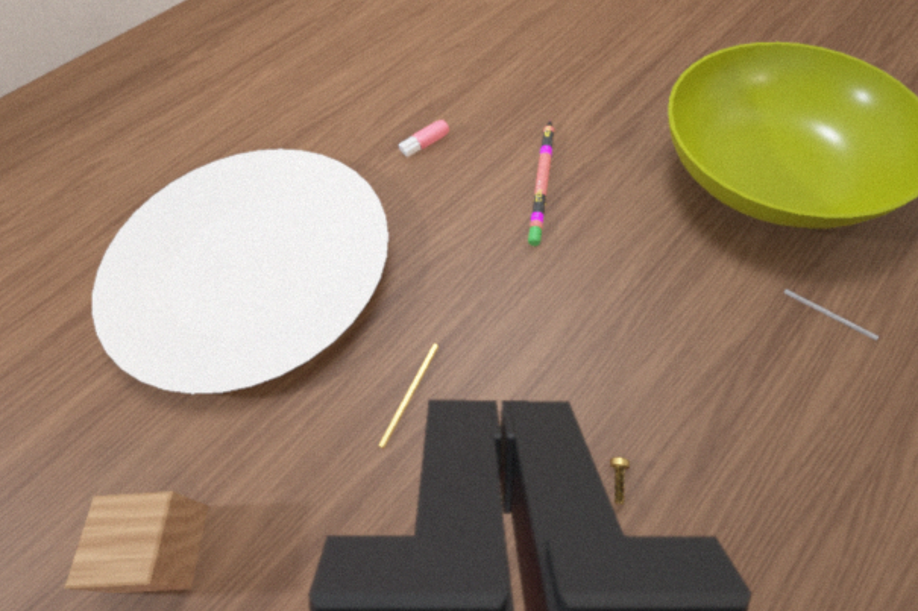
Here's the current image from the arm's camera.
Query: Do I correct left or right to get aligned with the plate at pixel (240, 270)?
Result: Left.
Query: Relative to the claw's center line in the wrist camera, how far up or down is the plug? Use inches. Round it.
Result: 2 inches up.
Query: The pen, relative to the gripper: left side or right side?
Result: Right.
Query: Would the gripper have to move left or right to meet the driver bit at pixel (832, 314)?
Result: Right.
Query: how far do the fingers have to go forward to get to the plug
Use inches. Round it.
Result: 16 inches.
Query: Is point (519, 610) right of the gripper or left of it?
Result: Right.
